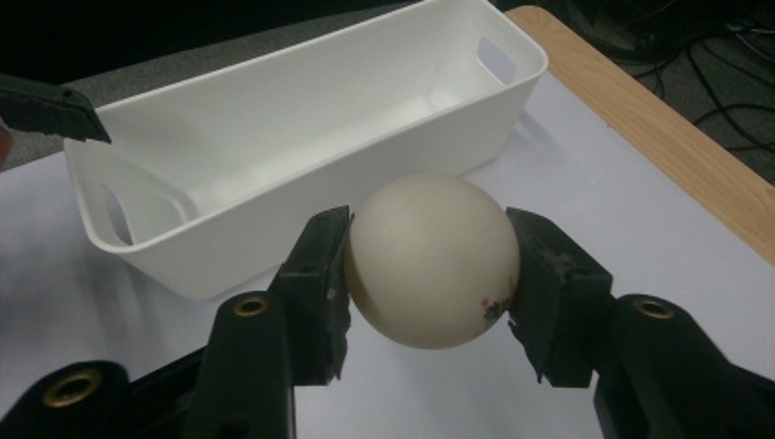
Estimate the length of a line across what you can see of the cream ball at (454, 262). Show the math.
Physical size ≈ 3.2 cm
Opposite edges: (350, 262), (520, 262)
Size in pixels = 520 − 350 = 170 px
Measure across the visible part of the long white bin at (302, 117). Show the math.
Physical size ≈ 26.5 cm
Opposite edges: (84, 225), (544, 74)
Size in pixels = √((544 − 84)² + (225 − 74)²) = 484 px
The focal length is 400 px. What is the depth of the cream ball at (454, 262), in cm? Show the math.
Distance from the camera = focal length × physical size ÷ size in pixels = 400 × 3.2 ÷ 170 = 7.5 cm
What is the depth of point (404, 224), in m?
0.073
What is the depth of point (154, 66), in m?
1.255
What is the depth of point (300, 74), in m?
0.267
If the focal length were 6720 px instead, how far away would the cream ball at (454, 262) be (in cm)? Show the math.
Distance from the camera = focal length × physical size ÷ size in pixels = 6720 × 3.2 ÷ 170 = 126.5 cm
